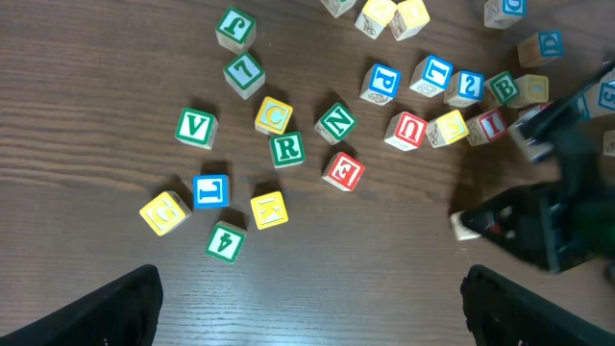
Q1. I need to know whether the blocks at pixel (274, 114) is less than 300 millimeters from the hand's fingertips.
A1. Yes

